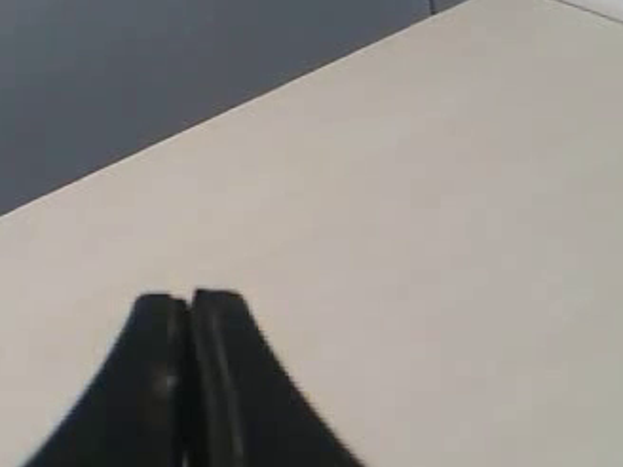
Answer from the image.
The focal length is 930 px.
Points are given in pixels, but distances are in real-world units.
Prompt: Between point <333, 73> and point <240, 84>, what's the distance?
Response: 28.7 cm.

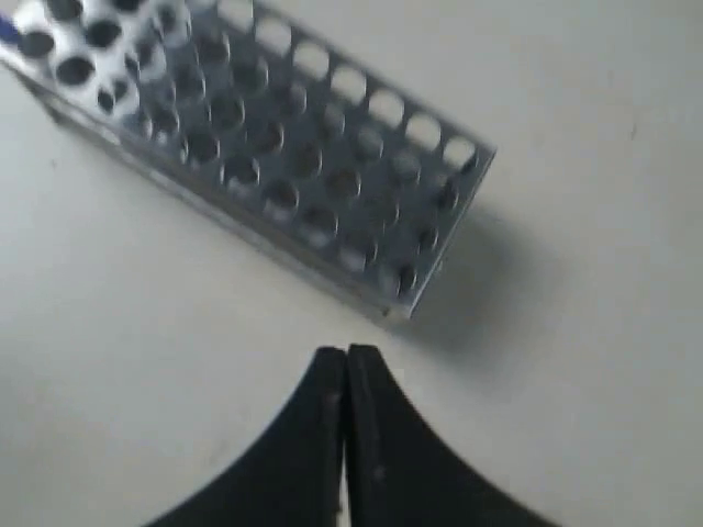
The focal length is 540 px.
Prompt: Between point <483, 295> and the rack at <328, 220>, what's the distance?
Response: 15.6 cm.

